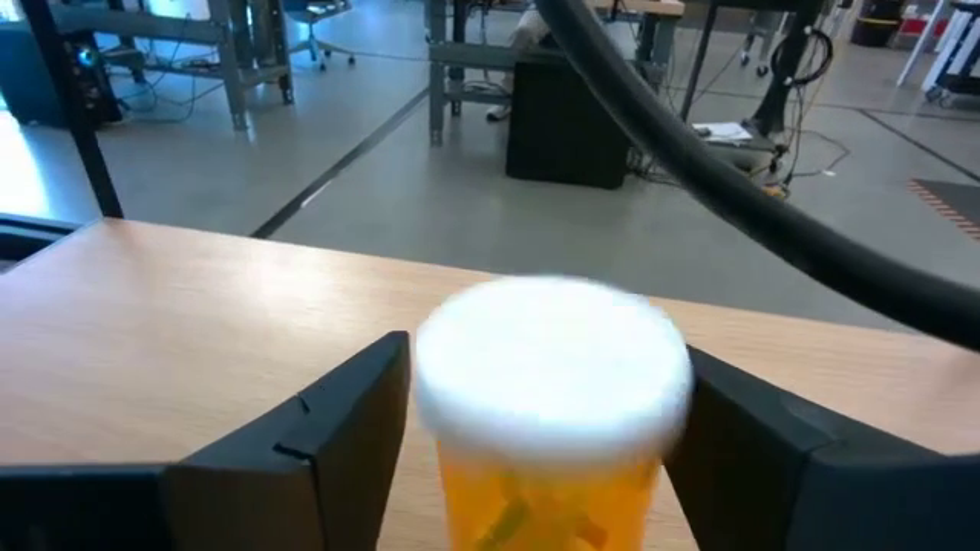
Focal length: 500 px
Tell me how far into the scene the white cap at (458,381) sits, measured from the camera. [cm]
roughly 6.9 cm
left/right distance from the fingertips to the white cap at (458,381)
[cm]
left by 1.4 cm
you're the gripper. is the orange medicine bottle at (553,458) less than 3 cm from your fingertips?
nope
